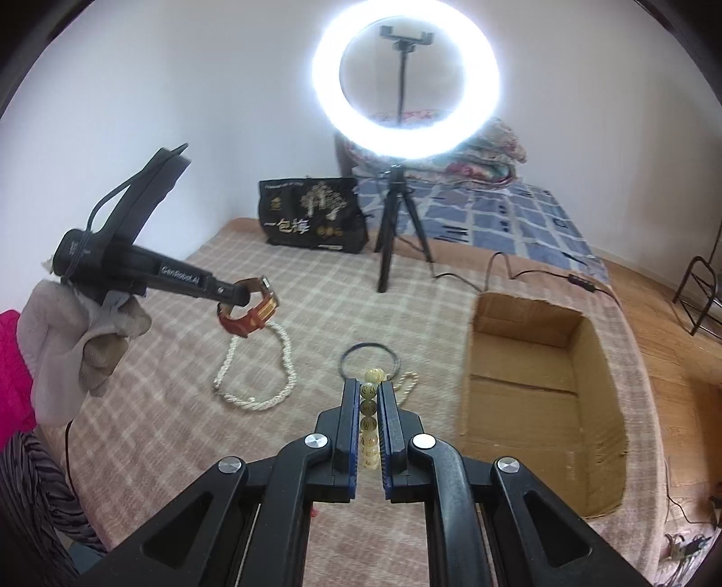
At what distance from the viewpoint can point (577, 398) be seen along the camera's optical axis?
253mm

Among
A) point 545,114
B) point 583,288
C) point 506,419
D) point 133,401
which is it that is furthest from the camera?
point 545,114

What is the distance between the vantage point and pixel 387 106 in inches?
49.13

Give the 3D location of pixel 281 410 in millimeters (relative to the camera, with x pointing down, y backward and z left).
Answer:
(105, -280, 89)

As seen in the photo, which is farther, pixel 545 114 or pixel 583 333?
pixel 545 114

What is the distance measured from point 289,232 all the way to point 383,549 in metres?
0.559

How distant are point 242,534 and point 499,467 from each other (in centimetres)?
6.9

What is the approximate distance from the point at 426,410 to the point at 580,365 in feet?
0.699

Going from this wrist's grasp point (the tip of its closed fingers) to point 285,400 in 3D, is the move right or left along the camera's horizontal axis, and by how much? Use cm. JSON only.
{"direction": "left", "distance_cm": 8.7}

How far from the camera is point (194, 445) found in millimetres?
239

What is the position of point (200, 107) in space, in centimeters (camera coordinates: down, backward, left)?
(-50.0, -44.6, 39.6)

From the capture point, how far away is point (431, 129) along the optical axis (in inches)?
12.14

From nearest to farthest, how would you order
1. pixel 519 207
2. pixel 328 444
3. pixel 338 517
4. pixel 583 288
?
1. pixel 328 444
2. pixel 338 517
3. pixel 583 288
4. pixel 519 207

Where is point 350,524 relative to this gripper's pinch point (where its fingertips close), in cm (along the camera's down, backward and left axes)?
(14.3, -5.9, 1.2)

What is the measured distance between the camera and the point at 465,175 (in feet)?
3.188

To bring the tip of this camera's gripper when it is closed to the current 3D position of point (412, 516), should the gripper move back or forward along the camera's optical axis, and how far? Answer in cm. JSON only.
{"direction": "forward", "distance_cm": 6.1}

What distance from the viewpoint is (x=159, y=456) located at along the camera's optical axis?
0.731 feet

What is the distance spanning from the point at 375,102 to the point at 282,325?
1505 millimetres

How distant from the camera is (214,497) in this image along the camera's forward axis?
0.049 metres

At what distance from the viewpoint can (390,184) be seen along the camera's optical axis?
40.2 cm

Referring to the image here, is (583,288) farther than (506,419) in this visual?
Yes

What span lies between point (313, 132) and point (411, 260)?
0.762 metres

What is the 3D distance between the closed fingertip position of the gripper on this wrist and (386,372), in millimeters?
192

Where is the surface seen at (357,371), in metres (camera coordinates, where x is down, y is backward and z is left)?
(0.068, -0.320, 0.007)

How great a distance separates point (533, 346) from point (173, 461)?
465mm

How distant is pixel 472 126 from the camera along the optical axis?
0.281 meters

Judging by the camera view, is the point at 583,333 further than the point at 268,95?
No
